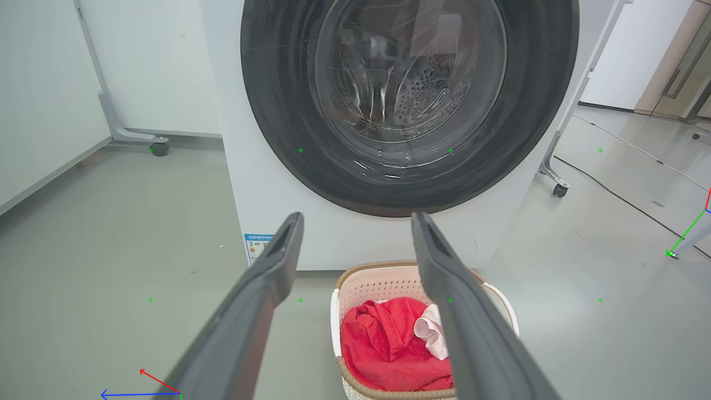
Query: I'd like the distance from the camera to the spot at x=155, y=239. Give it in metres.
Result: approximately 0.712 metres
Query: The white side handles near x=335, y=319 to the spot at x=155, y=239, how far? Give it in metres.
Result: approximately 0.589 metres
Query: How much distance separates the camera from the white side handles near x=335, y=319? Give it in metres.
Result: approximately 0.436 metres
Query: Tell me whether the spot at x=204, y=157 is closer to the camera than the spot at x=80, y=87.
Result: no
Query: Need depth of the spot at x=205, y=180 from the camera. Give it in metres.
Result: approximately 0.972 metres
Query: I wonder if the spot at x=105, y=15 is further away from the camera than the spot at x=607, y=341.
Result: yes
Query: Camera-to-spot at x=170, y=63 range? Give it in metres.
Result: approximately 0.930 metres
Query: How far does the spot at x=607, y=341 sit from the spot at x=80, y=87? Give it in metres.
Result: approximately 1.664 metres
